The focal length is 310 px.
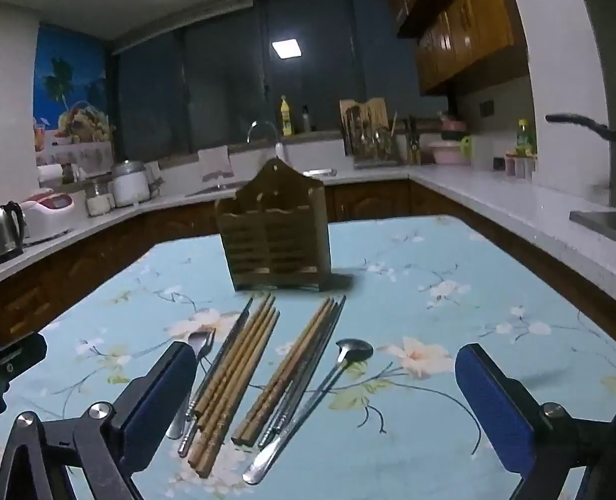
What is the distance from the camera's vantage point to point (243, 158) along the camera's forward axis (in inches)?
76.99

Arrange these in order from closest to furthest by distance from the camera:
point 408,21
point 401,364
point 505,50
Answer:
point 401,364
point 505,50
point 408,21

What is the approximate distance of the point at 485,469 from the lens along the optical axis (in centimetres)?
13.1

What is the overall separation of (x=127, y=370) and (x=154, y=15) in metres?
2.601

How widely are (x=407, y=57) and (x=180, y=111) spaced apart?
1692 mm

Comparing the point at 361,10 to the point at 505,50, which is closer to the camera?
the point at 505,50

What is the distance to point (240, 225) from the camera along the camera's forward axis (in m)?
0.420

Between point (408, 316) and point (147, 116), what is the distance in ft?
8.276

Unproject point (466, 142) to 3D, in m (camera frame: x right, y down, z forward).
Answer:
(0.675, -0.467, 1.159)

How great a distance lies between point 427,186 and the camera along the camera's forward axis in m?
1.052

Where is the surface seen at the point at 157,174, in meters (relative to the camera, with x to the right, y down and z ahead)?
(-1.090, -0.545, 2.015)

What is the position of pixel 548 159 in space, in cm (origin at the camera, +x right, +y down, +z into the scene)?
(69.9, -27.2, 68.1)

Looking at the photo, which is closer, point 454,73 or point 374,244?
point 374,244

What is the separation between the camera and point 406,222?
0.687 metres

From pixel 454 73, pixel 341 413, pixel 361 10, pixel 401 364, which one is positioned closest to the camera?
pixel 341 413

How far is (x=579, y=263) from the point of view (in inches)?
10.95

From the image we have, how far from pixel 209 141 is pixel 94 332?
2.006 meters

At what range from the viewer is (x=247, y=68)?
6.345 feet

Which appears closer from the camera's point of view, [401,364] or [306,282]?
[401,364]

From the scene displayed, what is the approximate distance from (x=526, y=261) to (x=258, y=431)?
0.466 meters

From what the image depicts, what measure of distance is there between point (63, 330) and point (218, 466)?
1.253 feet

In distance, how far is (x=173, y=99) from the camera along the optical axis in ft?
6.690

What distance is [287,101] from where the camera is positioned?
1.964m
